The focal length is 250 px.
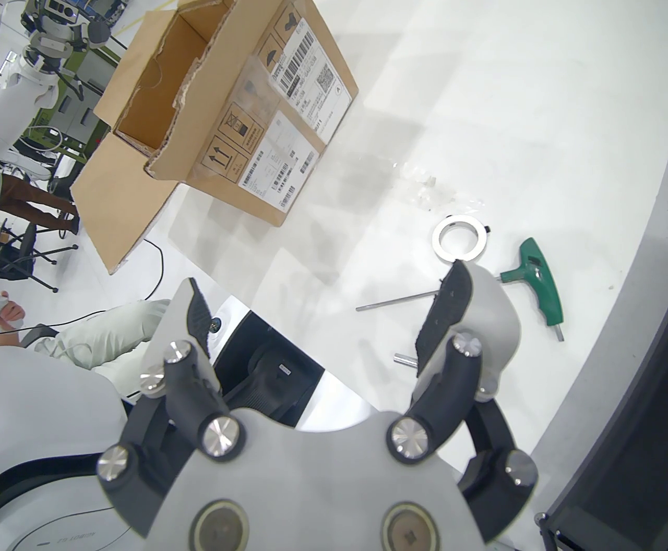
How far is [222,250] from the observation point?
45.0 centimetres

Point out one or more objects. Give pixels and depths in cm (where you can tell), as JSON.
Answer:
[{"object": "metal ring", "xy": [440, 240]}, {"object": "crumpled clear plastic bag", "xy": [428, 186]}, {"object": "small metal pin", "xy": [404, 358], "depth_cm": 26.6}, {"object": "box", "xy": [282, 120], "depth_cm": 29.4}, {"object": "green T-handle hex key", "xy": [539, 282], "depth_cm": 20.8}]

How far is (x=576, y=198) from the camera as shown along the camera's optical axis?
214 mm

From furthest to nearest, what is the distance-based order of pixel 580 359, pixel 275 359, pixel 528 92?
pixel 275 359
pixel 528 92
pixel 580 359

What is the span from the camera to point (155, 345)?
0.280ft

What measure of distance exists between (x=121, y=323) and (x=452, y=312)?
0.997 meters

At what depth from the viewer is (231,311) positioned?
722 mm

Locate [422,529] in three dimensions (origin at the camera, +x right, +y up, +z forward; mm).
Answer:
(19, -51, 44)

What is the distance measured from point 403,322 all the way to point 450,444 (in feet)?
0.407

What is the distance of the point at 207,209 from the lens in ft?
1.626

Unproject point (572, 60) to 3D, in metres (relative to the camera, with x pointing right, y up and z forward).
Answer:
(0.258, 0.215, 0.226)

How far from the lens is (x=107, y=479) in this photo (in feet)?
0.186

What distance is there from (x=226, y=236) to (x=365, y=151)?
0.280 m

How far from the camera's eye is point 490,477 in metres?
0.061

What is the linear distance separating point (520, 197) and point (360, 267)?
7.22 inches

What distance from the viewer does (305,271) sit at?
1.158ft

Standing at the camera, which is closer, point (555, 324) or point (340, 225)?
point (555, 324)

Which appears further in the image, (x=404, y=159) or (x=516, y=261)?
(x=404, y=159)
